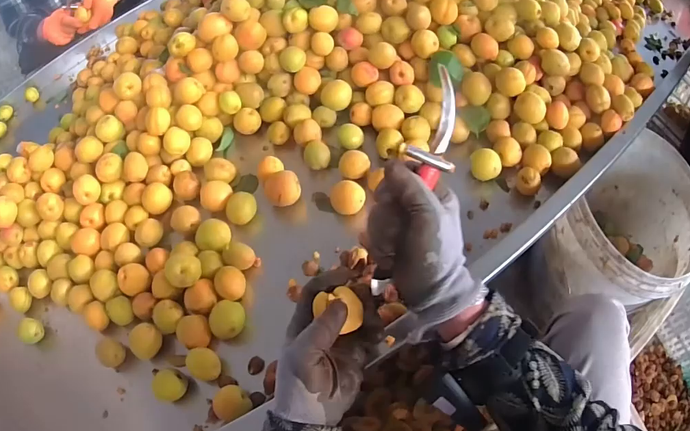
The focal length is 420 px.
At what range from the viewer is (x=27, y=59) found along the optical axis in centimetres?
89.1

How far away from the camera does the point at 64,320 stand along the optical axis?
0.52 metres

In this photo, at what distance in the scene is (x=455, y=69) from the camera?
1.994 ft

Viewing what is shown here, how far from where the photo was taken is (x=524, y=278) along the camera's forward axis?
0.90 metres

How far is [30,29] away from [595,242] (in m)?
1.36

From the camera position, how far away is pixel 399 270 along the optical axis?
1.154 feet

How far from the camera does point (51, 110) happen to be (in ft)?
2.85

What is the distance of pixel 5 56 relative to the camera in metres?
1.13

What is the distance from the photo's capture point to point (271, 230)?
1.995 feet

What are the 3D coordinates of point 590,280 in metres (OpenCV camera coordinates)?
(0.431, 0.101, 0.631)

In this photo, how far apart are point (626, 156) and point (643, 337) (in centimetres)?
39.7

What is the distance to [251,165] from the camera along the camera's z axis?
655 mm

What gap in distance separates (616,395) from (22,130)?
1.29 m

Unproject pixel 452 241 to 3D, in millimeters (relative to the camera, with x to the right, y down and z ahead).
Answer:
(87, 20, 331)

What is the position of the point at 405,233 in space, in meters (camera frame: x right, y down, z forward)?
(0.049, 0.014, 0.341)
